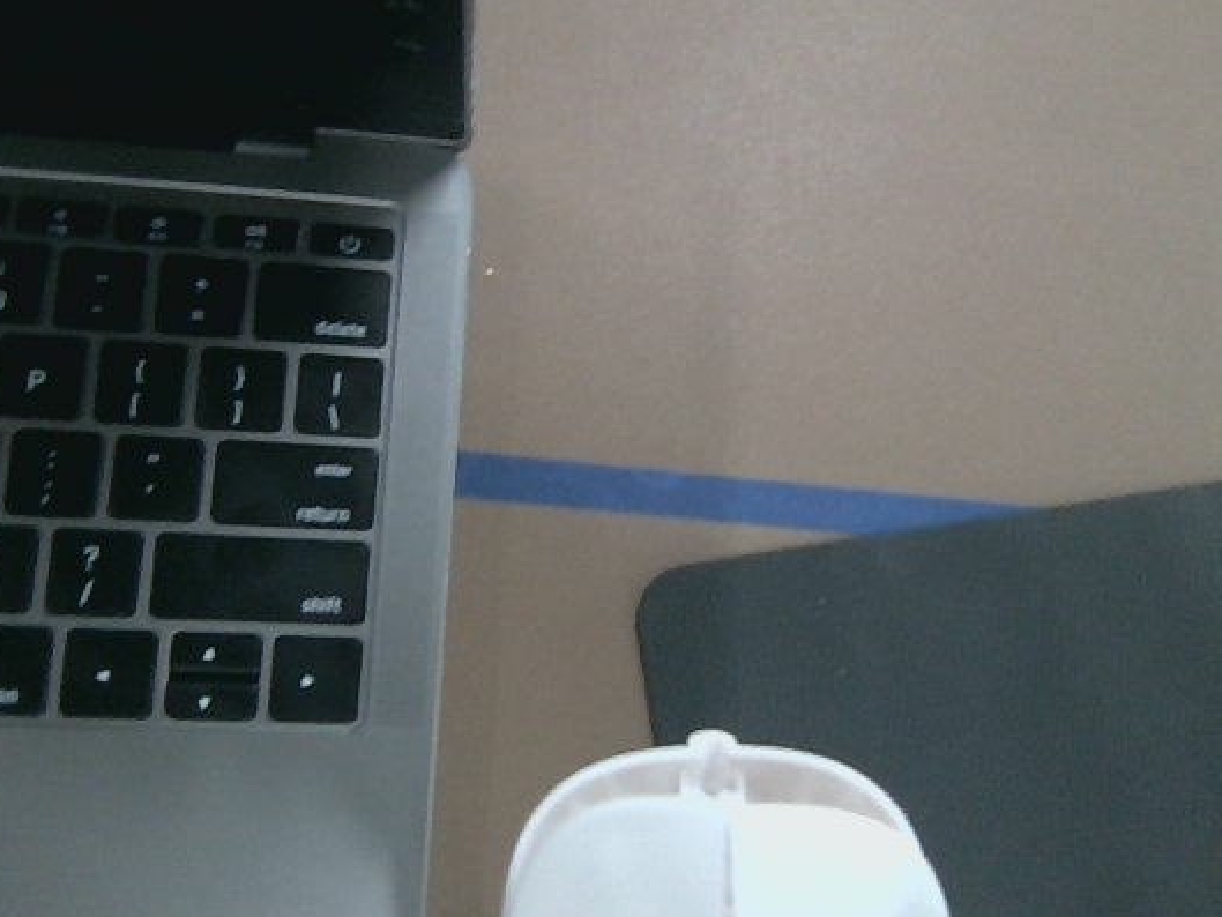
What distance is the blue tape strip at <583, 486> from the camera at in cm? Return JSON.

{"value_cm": 23}

